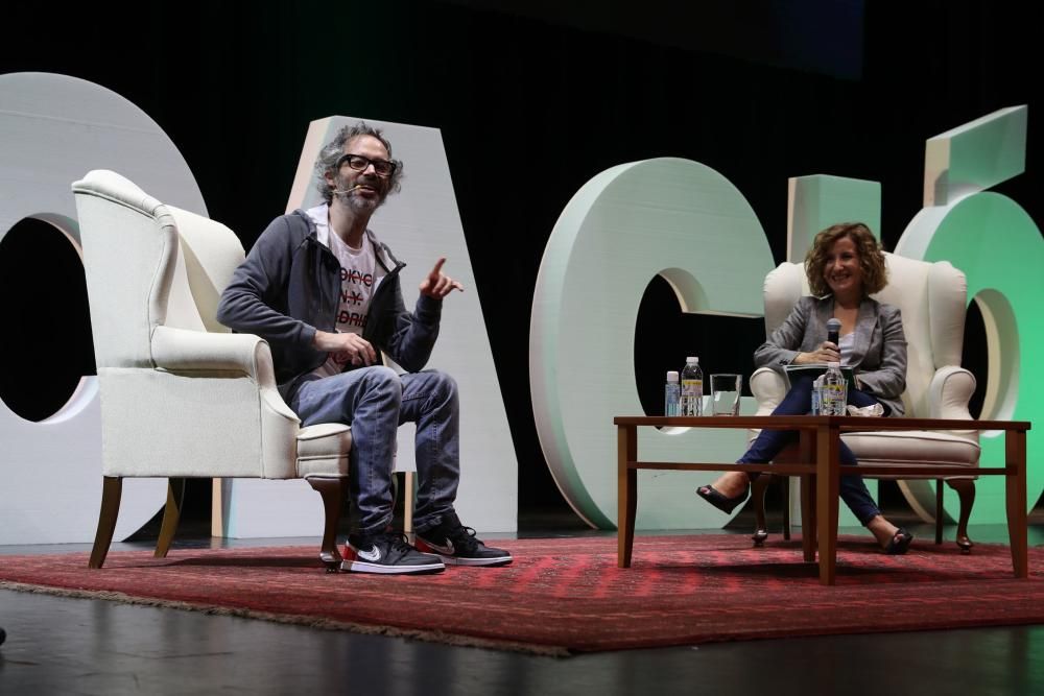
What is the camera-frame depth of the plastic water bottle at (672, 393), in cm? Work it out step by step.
Edge pixels: (672, 370), (672, 416)
True size across the view ≈ 12.0 cm
Apparent size = 416 - 370 = 46 px
Focal length ≈ 1400 px
Distance from the camera = focal length * true size / apparent size = 1400 * 12.0 / 46 = 365.2 cm
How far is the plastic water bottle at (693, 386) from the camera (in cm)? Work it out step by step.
Edge pixels: (692, 356), (692, 416)
True size across the view ≈ 15.7 cm
Apparent size = 416 - 356 = 60 px
Distance from the camera = focal length * true size / apparent size = 1400 * 15.7 / 60 = 366.3 cm
